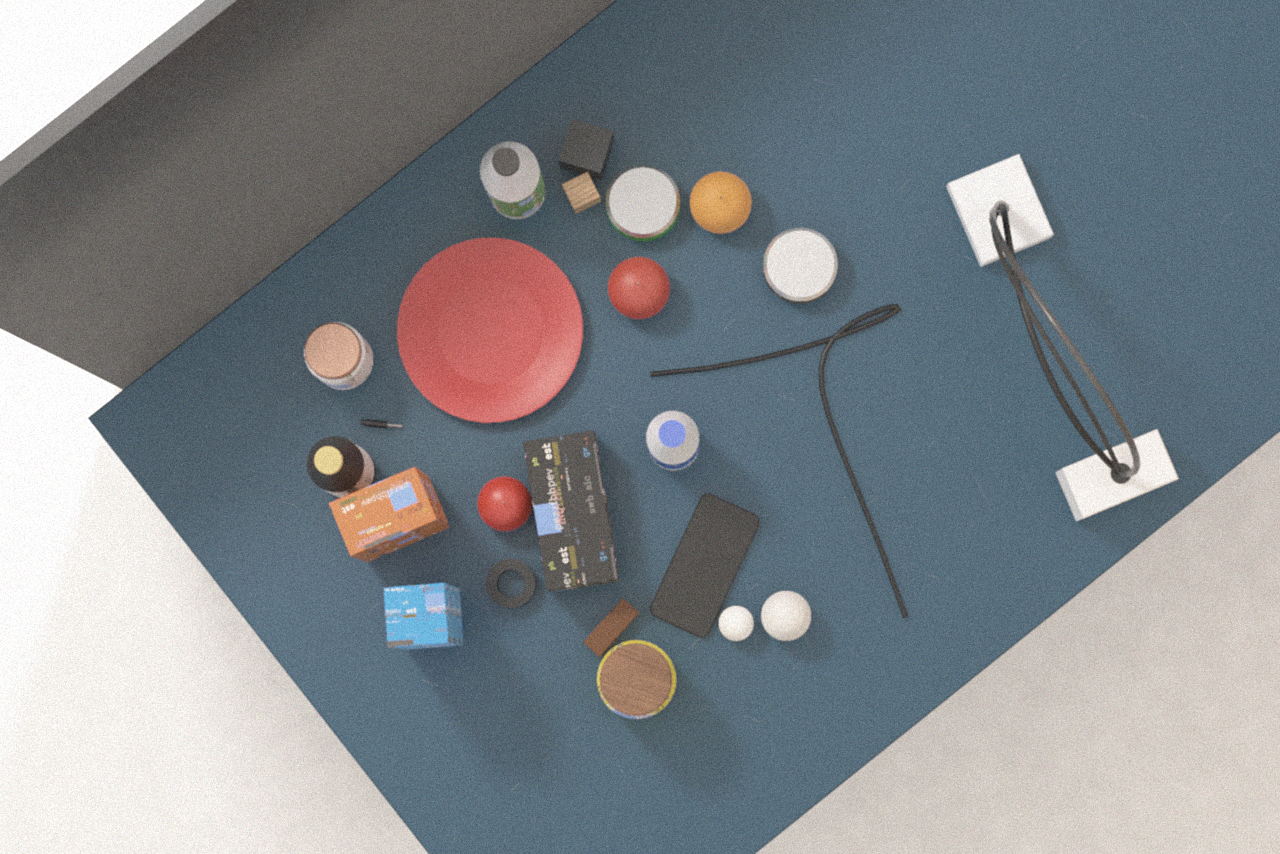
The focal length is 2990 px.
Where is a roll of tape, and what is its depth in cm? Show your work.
Position in the image: (496, 575)
Opposite edges: (493, 566), (528, 600)
Span in the image = sqrt((528 - 493)**2 + (600 - 566)**2) = 49 px
True span ~ 5.6 cm
Distance from the camera = focal length * true span / span in the image = 2990 * 5.6 / 49 = 341.7 cm
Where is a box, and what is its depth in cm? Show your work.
Position in the image: (423, 616)
Opposite edges: (421, 585), (425, 647)
Span in the image = sqrt((425 - 421)**2 + (647 - 585)**2) = 62 px
True span ~ 6.7 cm
Distance from the camera = focal length * true span / span in the image = 2990 * 6.7 / 62 = 323.1 cm
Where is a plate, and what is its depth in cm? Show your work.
Position in the image: (489, 330)
Opposite edges: (397, 330), (582, 330)
Span in the image = 582 - 397 = 185 px
True span ~ 21.3 cm
Distance from the camera = focal length * true span / span in the image = 2990 * 21.3 / 185 = 344.3 cm
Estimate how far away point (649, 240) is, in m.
3.460
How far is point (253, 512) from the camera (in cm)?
345.0
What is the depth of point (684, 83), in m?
3.481
